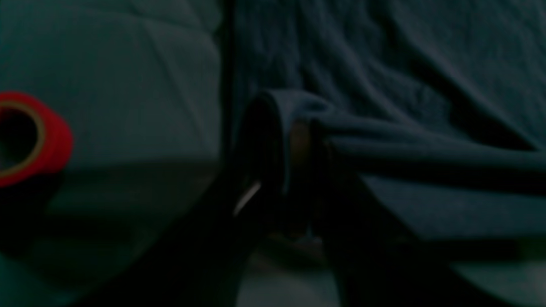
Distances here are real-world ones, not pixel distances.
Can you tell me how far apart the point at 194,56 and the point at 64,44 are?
0.071 metres

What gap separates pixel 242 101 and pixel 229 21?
0.179 ft

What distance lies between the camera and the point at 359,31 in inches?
7.25

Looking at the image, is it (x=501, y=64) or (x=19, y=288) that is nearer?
(x=19, y=288)

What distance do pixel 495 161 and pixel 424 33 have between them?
0.101 metres

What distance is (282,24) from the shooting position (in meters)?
0.179

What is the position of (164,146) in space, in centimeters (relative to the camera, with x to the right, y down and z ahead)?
(-6.3, -0.4, 16.5)

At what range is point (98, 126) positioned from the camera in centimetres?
16.2

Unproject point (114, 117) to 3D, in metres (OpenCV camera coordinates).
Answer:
(-0.090, -0.021, 0.164)

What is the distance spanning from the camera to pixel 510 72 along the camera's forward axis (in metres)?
0.192

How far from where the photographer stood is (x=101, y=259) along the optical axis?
14.9 cm

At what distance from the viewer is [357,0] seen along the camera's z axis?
18.8cm

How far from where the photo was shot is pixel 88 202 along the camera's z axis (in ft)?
0.501

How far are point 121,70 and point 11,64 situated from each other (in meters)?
0.055

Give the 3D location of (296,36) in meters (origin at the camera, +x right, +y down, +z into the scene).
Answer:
(0.016, -0.075, 0.177)

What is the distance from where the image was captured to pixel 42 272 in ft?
0.467

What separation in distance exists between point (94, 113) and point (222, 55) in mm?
81

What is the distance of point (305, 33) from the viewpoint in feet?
0.582

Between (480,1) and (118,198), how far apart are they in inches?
11.24
